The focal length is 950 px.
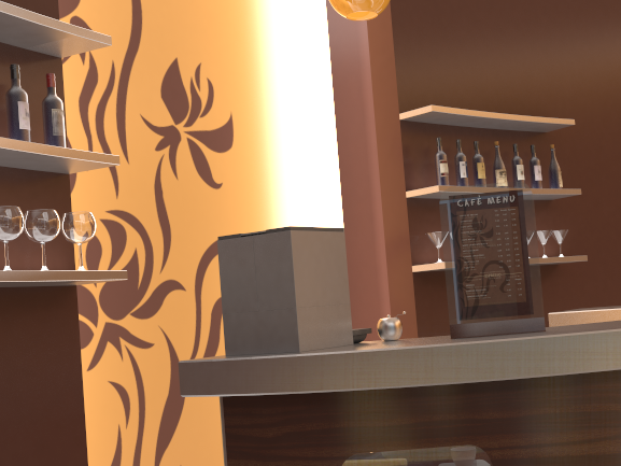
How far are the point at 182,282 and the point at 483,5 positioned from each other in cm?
259

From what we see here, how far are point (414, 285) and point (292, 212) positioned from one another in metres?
0.92

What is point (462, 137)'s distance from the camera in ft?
18.8

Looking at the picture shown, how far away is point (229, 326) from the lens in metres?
2.72

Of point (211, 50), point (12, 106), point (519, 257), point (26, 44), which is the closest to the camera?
point (519, 257)

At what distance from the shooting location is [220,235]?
5.32 m

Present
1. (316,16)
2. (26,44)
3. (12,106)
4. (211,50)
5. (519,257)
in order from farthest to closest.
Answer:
(316,16) > (211,50) > (26,44) > (12,106) > (519,257)

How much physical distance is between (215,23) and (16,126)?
7.69ft

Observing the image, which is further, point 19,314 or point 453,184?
point 453,184

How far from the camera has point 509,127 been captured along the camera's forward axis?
5.88 m

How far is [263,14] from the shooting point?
19.0ft

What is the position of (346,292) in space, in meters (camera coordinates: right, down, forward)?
(0.10, 0.17, 2.76)

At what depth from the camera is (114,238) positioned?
189 inches

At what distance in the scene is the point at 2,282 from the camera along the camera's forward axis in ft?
10.1

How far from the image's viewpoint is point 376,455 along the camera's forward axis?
1.26 m

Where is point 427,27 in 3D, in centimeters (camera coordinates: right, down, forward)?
(70, -122, 564)

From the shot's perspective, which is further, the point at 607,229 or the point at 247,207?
the point at 607,229

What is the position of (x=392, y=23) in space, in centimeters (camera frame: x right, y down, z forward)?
(47, -120, 545)

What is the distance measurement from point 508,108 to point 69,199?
3.21m

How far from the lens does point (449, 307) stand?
2.57m

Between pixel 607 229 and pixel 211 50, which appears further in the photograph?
pixel 607 229

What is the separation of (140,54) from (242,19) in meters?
0.83

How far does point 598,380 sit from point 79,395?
2.05 meters
